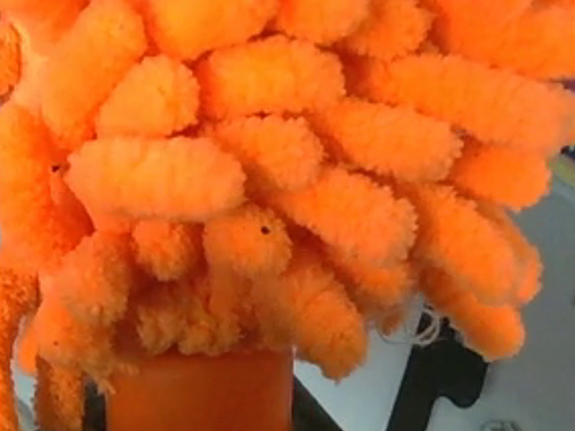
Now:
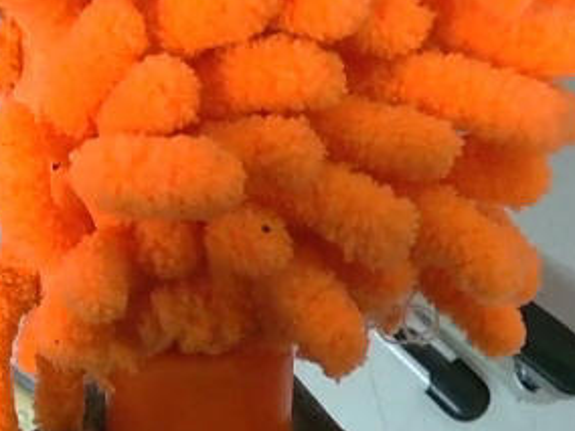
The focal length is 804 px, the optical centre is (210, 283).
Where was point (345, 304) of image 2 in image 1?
moved
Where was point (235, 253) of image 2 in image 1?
moved
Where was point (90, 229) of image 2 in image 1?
moved
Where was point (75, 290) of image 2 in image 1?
moved
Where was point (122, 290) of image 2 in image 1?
moved
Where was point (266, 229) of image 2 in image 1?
moved
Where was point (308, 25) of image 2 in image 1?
moved
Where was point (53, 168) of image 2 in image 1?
moved
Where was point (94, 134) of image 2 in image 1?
moved
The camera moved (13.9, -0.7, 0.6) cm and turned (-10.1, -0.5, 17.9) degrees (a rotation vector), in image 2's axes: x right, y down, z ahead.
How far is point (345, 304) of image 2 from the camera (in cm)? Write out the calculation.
Match in image 1: it moved, so can't triangulate
Estimated depth: about 8.6 cm
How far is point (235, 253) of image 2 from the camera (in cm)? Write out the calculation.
Match in image 1: it moved, so can't triangulate
Estimated depth: about 8.0 cm
